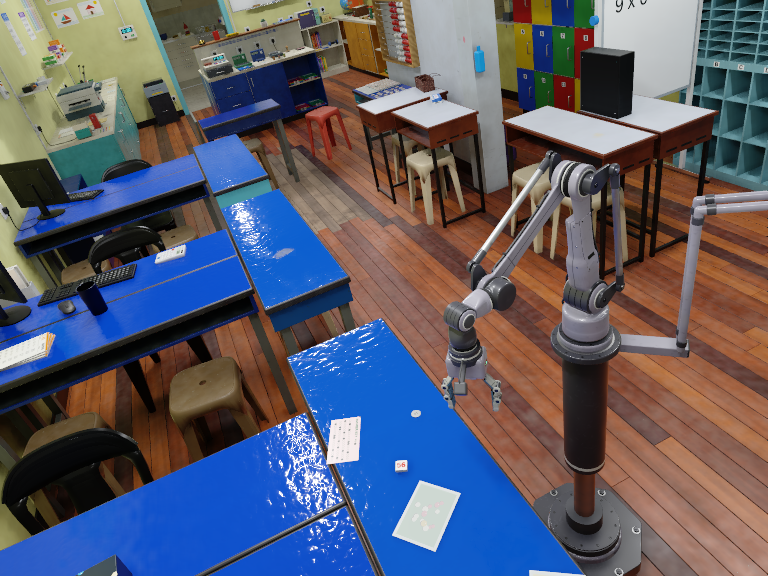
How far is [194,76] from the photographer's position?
10938mm

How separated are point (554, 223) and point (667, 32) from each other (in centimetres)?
136.6

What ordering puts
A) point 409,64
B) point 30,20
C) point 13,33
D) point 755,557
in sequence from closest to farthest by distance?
point 755,557 → point 409,64 → point 13,33 → point 30,20

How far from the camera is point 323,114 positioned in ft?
17.84

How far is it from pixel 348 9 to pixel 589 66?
23.211 feet

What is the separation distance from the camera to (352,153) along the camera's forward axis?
566.0cm

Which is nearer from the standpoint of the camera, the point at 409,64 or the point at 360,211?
the point at 360,211

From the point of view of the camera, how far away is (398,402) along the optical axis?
152.7cm

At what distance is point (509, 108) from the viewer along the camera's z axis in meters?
5.85

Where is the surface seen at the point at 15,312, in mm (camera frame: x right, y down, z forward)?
(-1663, 111, 2438)

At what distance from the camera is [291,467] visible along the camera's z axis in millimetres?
1410

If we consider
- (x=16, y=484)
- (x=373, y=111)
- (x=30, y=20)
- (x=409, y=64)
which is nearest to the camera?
(x=16, y=484)

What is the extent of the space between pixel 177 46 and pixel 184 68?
0.41 meters

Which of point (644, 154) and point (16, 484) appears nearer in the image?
point (16, 484)

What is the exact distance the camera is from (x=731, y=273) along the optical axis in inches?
112.64

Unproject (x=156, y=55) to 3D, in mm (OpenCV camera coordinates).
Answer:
(-3517, -3594, 8352)

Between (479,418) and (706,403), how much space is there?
0.92m

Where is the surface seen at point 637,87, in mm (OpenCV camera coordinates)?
(1575, -1245, 3356)

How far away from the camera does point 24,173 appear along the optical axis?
336.6cm

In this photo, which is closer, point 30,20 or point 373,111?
point 373,111

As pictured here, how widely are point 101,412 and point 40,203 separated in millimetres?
1478

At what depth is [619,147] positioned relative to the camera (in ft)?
8.69

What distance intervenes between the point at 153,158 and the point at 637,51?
594.1 centimetres
